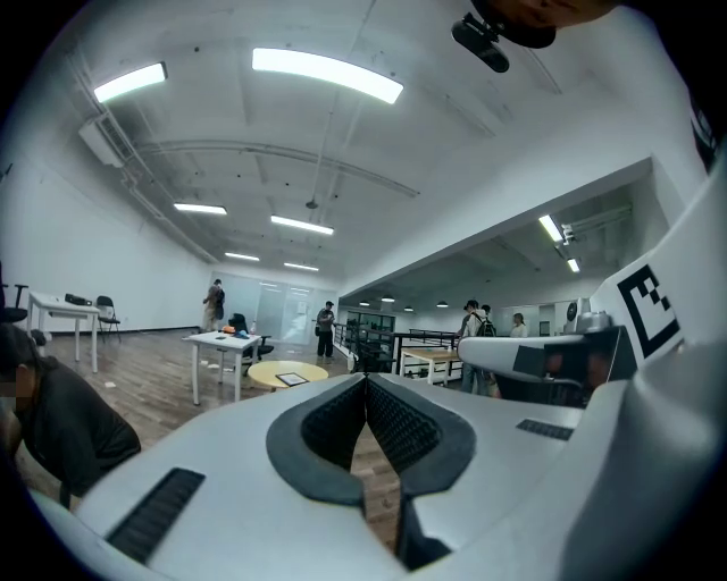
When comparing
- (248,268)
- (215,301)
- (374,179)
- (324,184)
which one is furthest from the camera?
(248,268)

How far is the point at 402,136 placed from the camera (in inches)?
74.61

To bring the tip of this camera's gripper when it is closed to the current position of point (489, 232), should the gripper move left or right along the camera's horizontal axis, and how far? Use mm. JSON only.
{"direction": "right", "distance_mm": 1322}

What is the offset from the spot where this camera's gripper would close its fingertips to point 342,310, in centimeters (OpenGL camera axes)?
(-103.1, -78.5, -711.9)

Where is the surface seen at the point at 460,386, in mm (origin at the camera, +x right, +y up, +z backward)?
(1977, -2016, -3072)

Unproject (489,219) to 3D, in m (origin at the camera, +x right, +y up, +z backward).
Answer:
(1.288, 0.752, -1.507)

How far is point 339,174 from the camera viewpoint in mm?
2808

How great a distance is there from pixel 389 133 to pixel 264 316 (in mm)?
6971

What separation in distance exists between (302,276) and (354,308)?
261.5cm

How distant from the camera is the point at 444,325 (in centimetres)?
773.0

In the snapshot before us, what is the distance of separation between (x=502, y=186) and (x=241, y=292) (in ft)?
26.248

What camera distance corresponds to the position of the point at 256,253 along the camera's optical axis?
6.323 metres

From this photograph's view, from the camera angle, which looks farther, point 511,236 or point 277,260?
point 277,260

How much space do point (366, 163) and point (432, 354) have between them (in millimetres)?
3327

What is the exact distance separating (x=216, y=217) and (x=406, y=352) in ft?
21.815

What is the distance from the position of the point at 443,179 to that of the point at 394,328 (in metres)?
6.435

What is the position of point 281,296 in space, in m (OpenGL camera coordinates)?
(-3.476, -0.244, -6.566)

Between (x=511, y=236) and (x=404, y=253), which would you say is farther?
(x=511, y=236)

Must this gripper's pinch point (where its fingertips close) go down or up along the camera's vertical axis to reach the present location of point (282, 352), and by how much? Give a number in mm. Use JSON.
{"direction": "down", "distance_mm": 1815}

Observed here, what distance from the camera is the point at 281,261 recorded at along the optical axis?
263.71 inches

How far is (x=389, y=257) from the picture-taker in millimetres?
3572

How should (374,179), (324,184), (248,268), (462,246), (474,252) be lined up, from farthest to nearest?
(248,268), (474,252), (324,184), (374,179), (462,246)

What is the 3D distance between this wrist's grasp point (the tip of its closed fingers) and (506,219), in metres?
1.960

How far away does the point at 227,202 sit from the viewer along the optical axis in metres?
3.561

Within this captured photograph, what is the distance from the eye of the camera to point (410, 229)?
2923 mm

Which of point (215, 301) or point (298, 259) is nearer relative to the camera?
point (215, 301)

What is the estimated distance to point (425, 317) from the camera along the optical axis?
311.93 inches
